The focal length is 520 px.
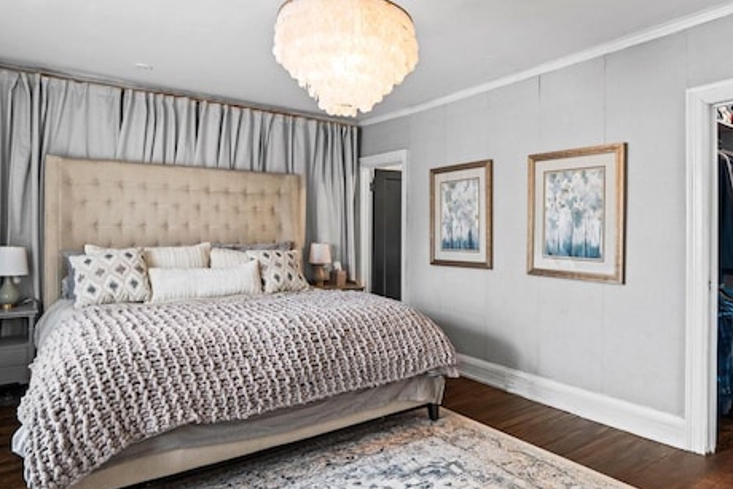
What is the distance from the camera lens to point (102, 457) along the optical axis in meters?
2.14

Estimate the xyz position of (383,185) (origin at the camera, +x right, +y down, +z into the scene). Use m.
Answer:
(0.20, -0.69, 5.95)

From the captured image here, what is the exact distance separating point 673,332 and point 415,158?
2.71 metres

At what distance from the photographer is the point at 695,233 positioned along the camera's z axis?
2748mm

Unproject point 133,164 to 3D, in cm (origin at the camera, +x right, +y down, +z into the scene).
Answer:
(-189, -65, 433)

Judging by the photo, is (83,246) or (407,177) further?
(407,177)

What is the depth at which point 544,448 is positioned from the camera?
2884 millimetres

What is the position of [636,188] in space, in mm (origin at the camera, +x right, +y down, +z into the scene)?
(1669, -345, 3063)

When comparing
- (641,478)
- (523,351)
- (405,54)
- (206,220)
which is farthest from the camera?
(206,220)

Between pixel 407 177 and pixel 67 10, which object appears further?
pixel 407 177

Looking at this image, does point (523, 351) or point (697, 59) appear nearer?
point (697, 59)

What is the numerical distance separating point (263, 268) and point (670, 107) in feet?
9.93

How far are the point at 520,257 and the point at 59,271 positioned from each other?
344 centimetres

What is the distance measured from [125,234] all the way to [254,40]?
198 centimetres

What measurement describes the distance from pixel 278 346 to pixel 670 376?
2238 millimetres

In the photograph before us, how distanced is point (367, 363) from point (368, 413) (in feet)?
1.20

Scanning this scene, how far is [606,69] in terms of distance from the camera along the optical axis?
3204 mm

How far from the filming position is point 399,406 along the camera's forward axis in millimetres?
3160

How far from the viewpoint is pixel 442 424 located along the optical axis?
127 inches

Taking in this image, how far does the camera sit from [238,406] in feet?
8.03

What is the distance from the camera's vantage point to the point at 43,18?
3085 mm

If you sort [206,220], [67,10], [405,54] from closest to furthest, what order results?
[405,54]
[67,10]
[206,220]

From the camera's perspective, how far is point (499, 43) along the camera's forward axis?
3227mm
